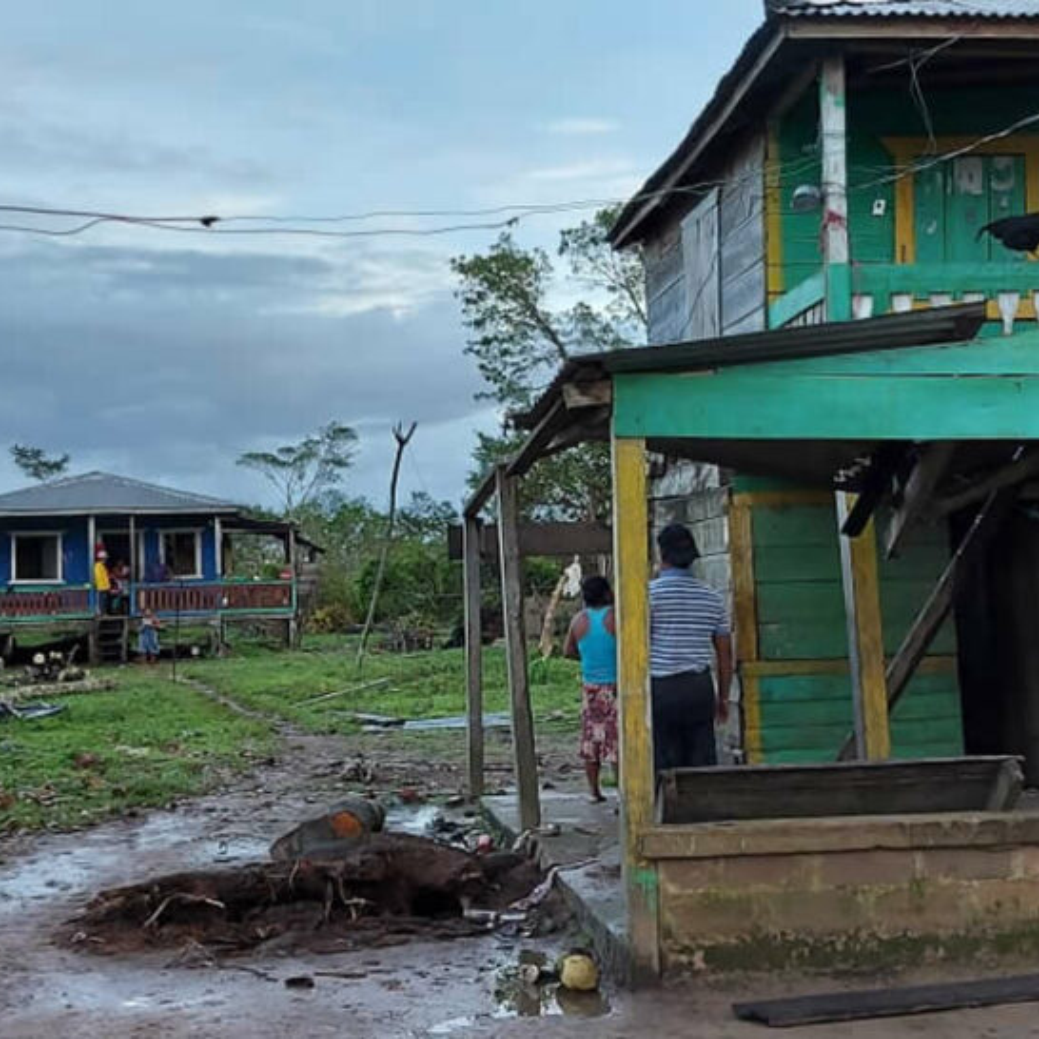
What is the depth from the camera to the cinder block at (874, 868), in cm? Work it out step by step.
Edge pixels: (818, 866), (917, 865)
Physical span across the line of sight ~ 37.4 cm
Span in the image = sqrt((917 - 818)**2 + (866 - 865)**2) = 99 px
Focal length ~ 1510 px
Distance = focal length * physical span / span in the image = 1510 * 37.4 / 99 = 570.4 cm
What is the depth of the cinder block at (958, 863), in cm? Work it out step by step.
Edge pixels: (917, 863), (1011, 864)
Physical span across the line of sight ~ 36.4 cm
Span in the image = sqrt((1011 - 917)**2 + (864 - 863)**2) = 94 px
Distance = focal length * physical span / span in the image = 1510 * 36.4 / 94 = 584.7 cm
